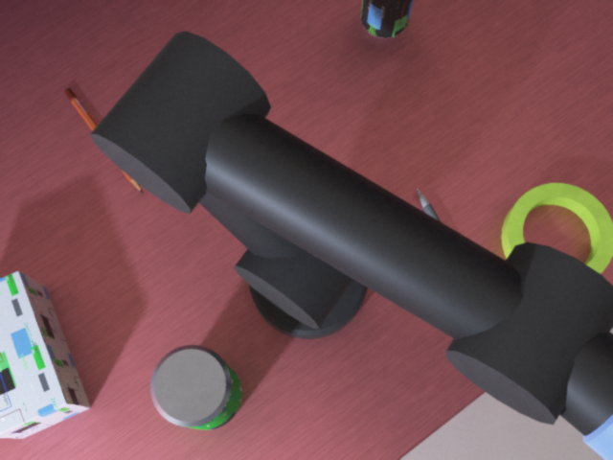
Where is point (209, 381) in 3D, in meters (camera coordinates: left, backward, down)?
(0.079, -0.626, 0.123)

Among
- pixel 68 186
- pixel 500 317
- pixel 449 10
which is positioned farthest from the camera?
pixel 449 10

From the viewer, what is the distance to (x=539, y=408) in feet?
1.713

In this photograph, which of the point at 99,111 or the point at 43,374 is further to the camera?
the point at 99,111

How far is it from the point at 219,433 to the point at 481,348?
314mm

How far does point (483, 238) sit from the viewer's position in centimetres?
78.6

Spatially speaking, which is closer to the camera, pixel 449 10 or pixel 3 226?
pixel 3 226

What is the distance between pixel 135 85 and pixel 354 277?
203mm

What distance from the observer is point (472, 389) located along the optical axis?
0.745 meters

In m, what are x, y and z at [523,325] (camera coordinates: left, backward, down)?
(-0.145, -0.516, 0.064)

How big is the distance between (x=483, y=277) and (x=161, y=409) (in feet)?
0.916

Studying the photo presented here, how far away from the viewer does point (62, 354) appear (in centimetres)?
72.2

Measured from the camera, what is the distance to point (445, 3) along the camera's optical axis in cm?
85.9

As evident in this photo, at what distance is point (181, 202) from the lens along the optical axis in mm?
539

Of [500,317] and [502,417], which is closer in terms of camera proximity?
[500,317]

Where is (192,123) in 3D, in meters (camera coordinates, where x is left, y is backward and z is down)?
(0.076, -0.516, -0.071)

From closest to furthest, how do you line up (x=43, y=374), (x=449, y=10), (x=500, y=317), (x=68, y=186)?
(x=500, y=317) < (x=43, y=374) < (x=68, y=186) < (x=449, y=10)

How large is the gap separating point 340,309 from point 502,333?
0.768ft

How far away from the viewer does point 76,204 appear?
0.794m

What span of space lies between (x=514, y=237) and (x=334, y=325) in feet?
0.656

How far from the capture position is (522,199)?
77.2cm

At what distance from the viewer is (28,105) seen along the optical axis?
0.824 metres

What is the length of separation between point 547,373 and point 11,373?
1.472ft
